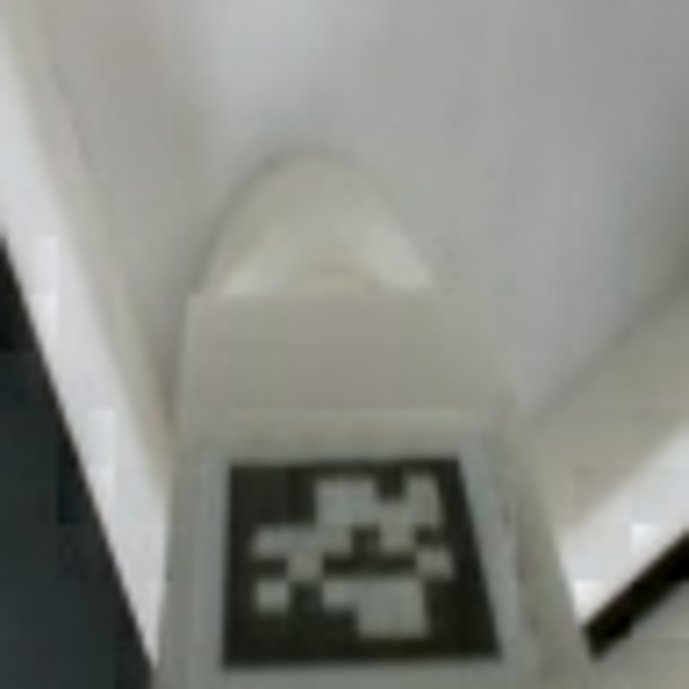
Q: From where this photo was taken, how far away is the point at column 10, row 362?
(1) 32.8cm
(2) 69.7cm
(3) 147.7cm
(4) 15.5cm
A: 4
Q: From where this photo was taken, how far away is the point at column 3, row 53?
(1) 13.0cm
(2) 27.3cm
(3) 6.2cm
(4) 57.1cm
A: 1
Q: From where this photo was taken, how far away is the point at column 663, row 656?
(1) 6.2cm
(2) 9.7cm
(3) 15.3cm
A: 3
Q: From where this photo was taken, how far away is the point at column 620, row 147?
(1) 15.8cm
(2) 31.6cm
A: 1
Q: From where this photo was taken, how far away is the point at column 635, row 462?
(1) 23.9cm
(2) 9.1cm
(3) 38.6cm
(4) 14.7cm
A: 4
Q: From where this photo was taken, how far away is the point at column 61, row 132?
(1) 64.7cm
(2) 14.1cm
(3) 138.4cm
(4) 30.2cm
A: 2
